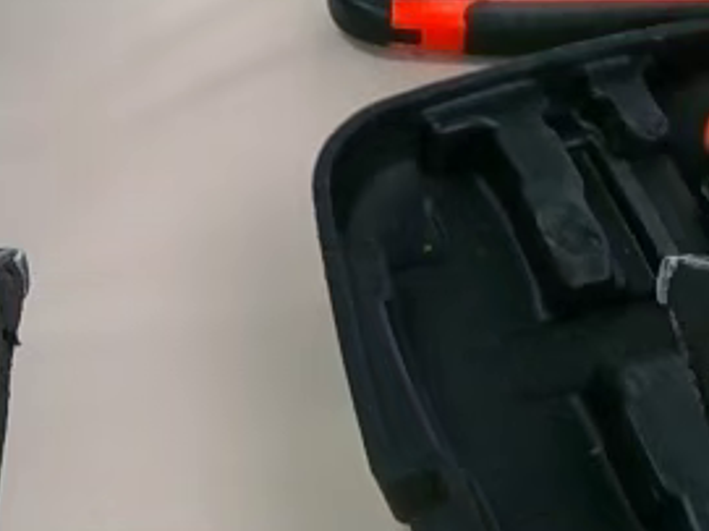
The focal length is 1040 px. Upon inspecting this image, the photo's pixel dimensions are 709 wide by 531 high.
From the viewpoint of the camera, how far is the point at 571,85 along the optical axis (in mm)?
285

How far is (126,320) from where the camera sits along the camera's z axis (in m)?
0.27

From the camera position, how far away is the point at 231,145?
12.28 inches

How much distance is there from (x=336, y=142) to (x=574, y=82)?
2.71 inches

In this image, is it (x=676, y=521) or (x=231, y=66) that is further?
(x=231, y=66)

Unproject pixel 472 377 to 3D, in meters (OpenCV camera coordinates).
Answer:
(0.027, 0.026, 0.246)

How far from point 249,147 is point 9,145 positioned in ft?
0.25

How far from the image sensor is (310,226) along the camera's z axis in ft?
0.95

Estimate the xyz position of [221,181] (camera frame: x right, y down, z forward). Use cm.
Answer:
(-3.9, -2.5, 30.3)

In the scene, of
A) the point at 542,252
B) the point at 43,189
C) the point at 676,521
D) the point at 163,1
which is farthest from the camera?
the point at 163,1

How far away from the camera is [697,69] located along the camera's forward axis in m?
0.29

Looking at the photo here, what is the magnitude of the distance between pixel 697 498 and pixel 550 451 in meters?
0.03

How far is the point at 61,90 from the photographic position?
33.1cm

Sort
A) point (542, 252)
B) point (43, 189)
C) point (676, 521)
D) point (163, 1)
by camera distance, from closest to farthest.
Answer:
point (676, 521) → point (542, 252) → point (43, 189) → point (163, 1)

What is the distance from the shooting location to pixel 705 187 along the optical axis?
0.27m

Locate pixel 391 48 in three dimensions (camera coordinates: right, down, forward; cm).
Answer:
(1.2, -7.0, 33.4)

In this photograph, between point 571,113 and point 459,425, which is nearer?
point 459,425

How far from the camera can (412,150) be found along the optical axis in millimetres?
280

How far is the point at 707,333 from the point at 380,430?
0.411 feet

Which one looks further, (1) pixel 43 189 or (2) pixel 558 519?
(1) pixel 43 189

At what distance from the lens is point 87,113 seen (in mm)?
324

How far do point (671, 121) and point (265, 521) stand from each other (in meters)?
0.15

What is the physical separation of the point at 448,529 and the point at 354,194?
0.314 ft
